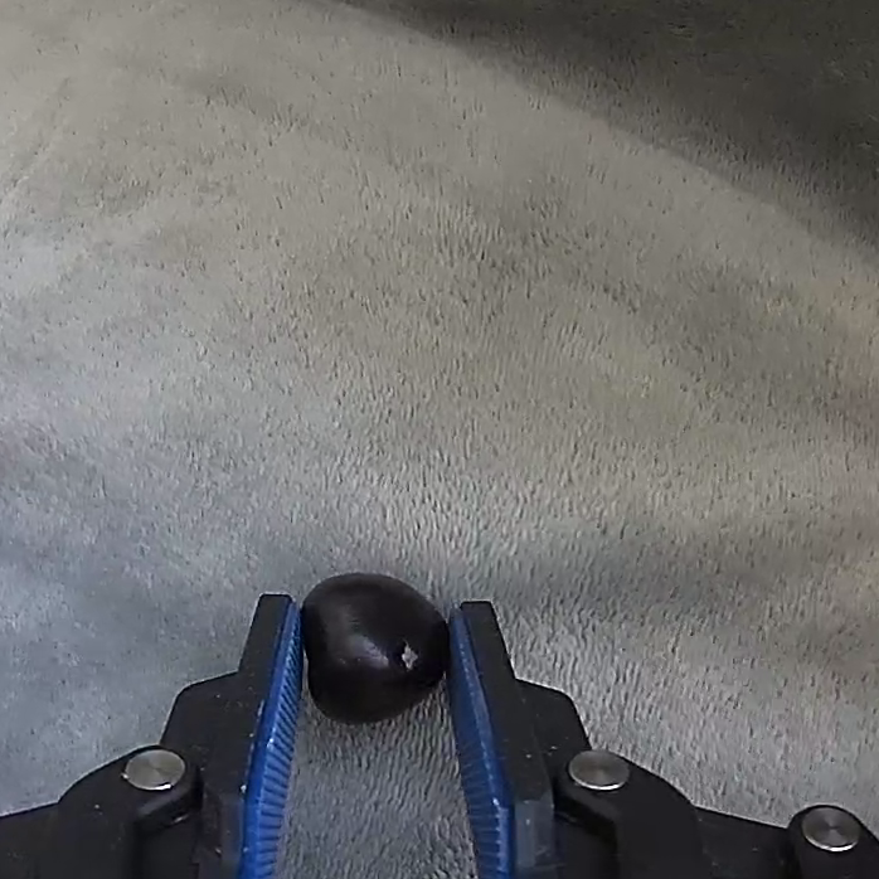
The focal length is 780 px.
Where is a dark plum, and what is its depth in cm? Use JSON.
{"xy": [374, 644], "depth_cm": 11.8}
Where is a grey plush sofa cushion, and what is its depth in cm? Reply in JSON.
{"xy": [486, 336], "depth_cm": 14.8}
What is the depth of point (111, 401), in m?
0.161
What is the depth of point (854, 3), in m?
0.119
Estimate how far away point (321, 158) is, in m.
0.170
